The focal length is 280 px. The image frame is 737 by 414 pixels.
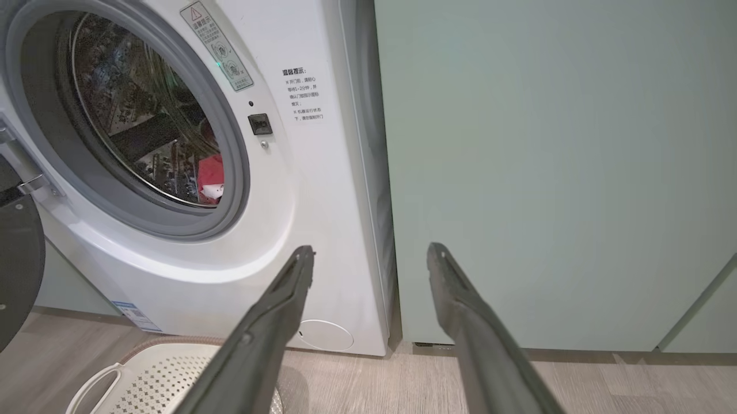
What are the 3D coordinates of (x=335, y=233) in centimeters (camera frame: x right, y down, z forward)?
(-4.1, 3.2, 35.9)

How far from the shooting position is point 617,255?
12.84 inches

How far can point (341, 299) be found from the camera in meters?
0.44

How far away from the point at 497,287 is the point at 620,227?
0.16 m

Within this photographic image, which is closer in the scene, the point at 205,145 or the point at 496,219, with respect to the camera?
the point at 496,219

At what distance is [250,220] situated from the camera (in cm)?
39.8

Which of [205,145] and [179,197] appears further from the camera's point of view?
[205,145]

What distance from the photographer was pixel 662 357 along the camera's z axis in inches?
19.41

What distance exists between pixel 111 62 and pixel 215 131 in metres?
0.43

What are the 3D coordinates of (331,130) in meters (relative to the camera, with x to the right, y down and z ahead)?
(-0.035, -0.077, 0.277)

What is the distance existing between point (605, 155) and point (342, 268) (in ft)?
1.07

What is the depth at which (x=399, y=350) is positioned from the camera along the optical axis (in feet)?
1.88

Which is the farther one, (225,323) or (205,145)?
(205,145)

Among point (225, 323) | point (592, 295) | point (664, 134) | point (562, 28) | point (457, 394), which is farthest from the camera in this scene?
point (225, 323)

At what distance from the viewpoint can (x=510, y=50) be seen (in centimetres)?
22.1

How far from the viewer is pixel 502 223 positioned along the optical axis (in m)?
0.32

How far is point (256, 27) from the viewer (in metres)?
0.23

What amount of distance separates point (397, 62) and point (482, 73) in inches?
2.83

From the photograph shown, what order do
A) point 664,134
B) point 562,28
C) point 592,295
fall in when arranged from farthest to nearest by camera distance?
point 592,295 → point 664,134 → point 562,28

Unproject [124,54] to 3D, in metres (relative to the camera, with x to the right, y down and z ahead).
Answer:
(-0.484, -0.307, 0.530)

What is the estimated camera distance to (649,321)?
38.8cm

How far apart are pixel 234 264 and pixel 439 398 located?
0.43 meters

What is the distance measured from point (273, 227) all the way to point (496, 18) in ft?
1.12
